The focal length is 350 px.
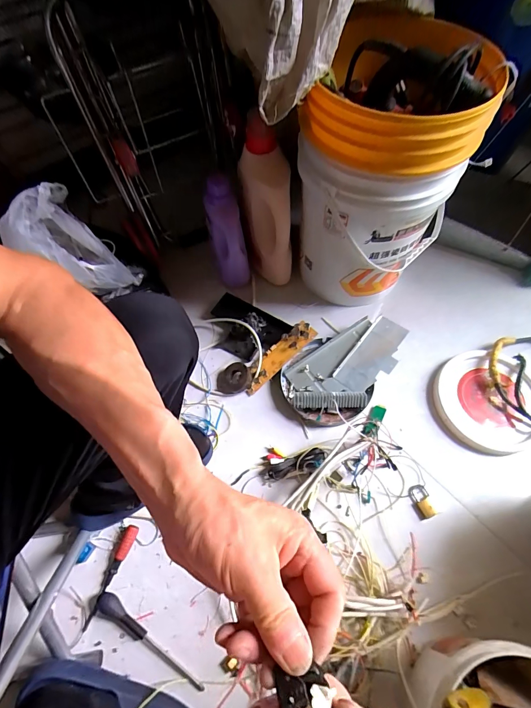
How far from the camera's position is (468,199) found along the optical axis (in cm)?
105.7

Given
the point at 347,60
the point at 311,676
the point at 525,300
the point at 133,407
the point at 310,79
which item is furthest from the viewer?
the point at 525,300

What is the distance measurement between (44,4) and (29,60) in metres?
0.174

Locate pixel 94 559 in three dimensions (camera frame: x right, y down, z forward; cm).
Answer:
(-31.1, 37.3, 64.0)

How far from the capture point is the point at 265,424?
0.750 m

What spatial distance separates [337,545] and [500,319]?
2.135 ft

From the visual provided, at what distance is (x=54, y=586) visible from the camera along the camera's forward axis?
0.528 m

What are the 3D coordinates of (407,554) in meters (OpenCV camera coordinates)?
(0.256, 0.360, 0.634)

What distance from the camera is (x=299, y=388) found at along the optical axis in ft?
2.558

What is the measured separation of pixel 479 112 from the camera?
47.7 cm

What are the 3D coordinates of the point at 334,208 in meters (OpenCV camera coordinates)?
(0.125, -0.265, 0.639)

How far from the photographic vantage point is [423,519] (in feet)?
2.160

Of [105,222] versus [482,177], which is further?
[482,177]

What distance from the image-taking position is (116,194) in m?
0.810

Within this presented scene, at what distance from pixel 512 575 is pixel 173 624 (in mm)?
587

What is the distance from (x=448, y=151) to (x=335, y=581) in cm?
57.1

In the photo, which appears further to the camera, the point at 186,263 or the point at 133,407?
the point at 186,263

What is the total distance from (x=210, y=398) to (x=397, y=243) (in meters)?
0.502

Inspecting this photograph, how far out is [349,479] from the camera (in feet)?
2.241

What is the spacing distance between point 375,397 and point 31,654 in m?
0.757

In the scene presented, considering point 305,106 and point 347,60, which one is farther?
point 347,60

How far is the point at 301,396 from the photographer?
29.83 inches

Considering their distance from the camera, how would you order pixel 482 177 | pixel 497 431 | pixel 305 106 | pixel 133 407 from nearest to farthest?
pixel 133 407 < pixel 305 106 < pixel 497 431 < pixel 482 177
